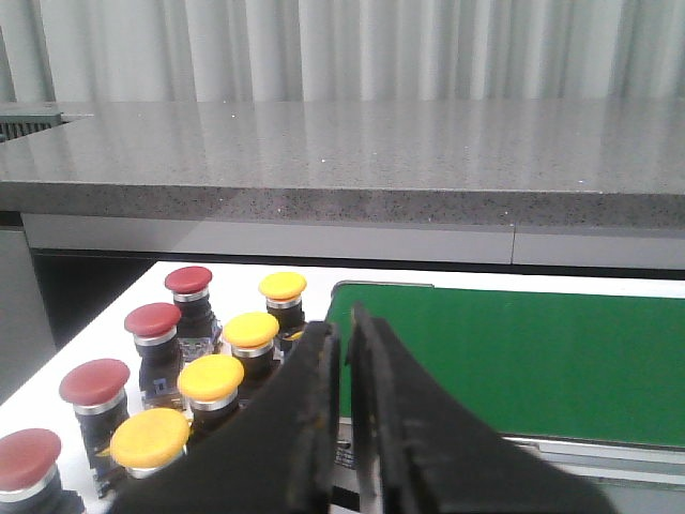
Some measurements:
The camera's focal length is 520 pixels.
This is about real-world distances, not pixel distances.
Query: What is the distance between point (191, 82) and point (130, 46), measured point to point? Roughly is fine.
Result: 0.15 meters
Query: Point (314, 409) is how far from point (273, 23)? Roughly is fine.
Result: 1.14 meters
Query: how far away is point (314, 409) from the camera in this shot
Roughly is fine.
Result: 0.08 meters
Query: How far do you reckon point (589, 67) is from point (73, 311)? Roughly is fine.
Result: 1.07 meters
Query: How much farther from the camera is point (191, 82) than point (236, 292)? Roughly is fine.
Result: 0.65 meters
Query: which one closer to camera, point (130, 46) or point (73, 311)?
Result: Point (73, 311)
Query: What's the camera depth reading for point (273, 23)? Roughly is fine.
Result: 1.11 meters
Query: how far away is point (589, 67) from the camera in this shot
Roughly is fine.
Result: 1.11 meters
